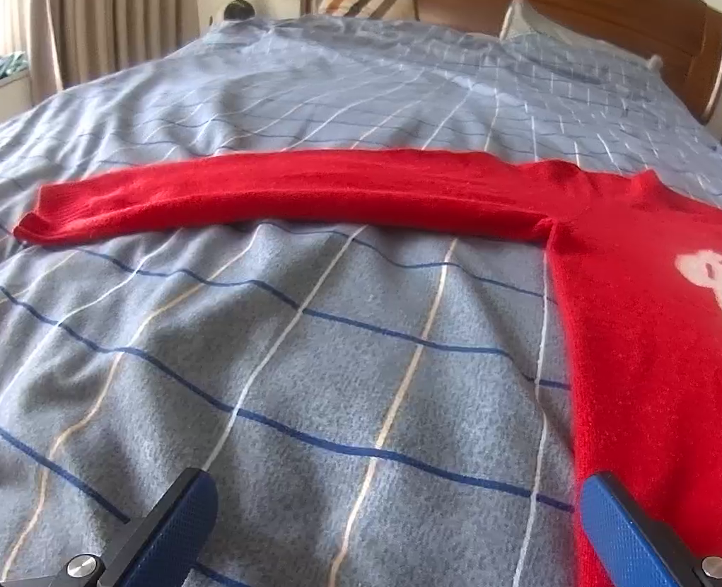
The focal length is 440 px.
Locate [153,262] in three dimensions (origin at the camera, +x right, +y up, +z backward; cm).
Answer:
(-10.1, 1.7, -19.5)

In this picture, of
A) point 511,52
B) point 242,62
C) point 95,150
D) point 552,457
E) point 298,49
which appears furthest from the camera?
point 511,52

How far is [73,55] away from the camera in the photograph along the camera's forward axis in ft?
4.245

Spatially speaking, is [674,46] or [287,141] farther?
[674,46]

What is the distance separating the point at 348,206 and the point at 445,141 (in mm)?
184

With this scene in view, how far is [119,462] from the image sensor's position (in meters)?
0.109

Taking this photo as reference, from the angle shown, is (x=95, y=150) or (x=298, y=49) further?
(x=298, y=49)

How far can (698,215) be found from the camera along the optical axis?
32.3 centimetres

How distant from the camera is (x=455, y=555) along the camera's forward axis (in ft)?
0.318

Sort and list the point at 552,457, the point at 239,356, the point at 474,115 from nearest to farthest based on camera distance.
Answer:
the point at 552,457 < the point at 239,356 < the point at 474,115

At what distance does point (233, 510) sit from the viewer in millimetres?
105

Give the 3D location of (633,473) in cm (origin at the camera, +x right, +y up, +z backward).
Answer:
(8.4, -5.4, -10.8)

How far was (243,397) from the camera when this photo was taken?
134 millimetres

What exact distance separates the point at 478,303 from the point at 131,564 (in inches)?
5.88

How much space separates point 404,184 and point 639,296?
0.149m

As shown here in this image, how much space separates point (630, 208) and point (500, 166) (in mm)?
114

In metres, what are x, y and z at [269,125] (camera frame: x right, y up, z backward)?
(-0.083, 0.153, -0.369)

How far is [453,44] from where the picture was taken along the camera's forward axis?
3.602 feet

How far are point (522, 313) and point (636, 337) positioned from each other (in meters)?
0.053

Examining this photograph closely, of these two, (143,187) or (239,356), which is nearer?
(239,356)

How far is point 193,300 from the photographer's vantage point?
164 millimetres

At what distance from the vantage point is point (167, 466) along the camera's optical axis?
11.1 cm

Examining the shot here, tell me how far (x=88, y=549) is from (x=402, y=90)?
0.614 meters
